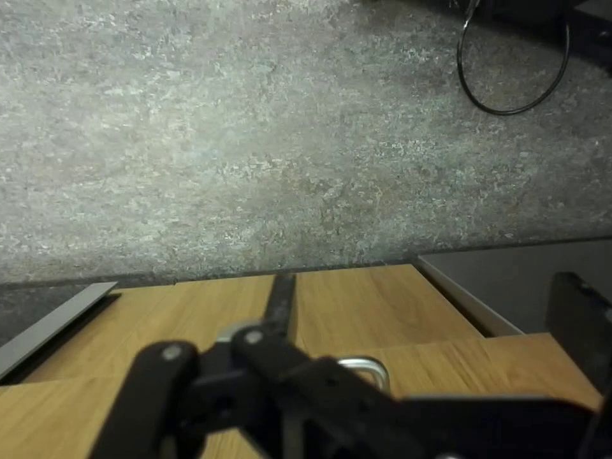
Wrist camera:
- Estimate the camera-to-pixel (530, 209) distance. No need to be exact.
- Approx. 965 mm
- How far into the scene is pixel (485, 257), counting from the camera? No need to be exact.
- Approx. 812 mm
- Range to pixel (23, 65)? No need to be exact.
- Approx. 902 mm
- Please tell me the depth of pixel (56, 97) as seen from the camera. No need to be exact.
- Approx. 912 mm
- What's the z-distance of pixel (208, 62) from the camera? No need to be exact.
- Approx. 911 mm
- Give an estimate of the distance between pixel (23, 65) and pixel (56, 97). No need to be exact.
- Approx. 79 mm
